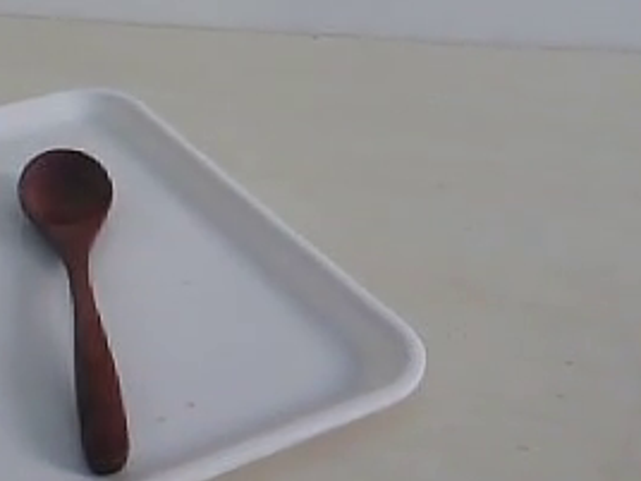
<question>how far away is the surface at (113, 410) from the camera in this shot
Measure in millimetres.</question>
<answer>It's roughly 386mm from the lens.</answer>
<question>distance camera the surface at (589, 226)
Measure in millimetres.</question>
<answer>Around 534mm.</answer>
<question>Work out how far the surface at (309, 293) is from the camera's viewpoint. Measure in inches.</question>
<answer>Maybe 18.3in.</answer>
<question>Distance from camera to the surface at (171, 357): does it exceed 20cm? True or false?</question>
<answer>True.</answer>
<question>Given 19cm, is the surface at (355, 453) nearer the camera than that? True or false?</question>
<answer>False.</answer>
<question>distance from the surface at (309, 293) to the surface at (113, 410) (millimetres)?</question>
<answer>Somewhere around 108mm.</answer>
